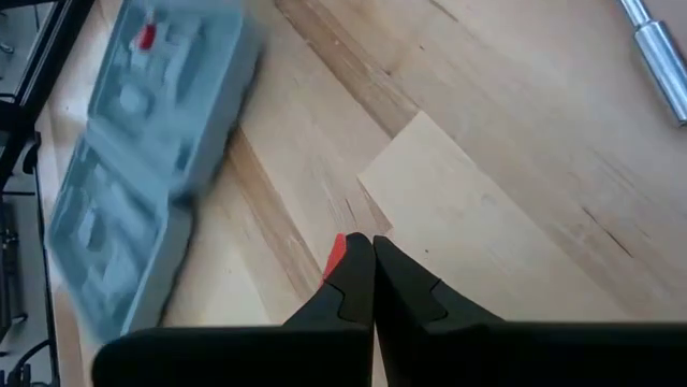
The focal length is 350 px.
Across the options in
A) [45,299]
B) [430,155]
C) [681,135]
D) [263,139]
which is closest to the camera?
[681,135]

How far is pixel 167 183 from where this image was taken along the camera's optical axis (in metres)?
0.229

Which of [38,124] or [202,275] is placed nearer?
[202,275]

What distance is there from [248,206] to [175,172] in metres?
0.059

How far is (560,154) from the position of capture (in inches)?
4.82

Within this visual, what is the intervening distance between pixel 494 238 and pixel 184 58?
0.228 m

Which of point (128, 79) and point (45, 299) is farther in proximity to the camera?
point (45, 299)

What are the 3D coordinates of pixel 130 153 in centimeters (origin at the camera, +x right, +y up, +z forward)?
(-15.7, 3.1, 25.8)

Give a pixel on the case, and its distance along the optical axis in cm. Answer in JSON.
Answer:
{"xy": [141, 140], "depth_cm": 26.1}

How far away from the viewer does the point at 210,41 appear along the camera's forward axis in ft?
0.779

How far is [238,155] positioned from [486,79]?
0.155 m

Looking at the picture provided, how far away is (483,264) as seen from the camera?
132 mm

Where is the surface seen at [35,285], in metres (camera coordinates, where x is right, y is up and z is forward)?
(-0.362, -0.108, 0.410)

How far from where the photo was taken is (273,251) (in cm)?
19.7

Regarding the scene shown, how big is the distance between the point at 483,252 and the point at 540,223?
0.022m

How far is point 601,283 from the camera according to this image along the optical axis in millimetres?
110

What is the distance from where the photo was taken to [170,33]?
0.856 feet

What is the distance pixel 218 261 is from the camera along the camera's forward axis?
224mm
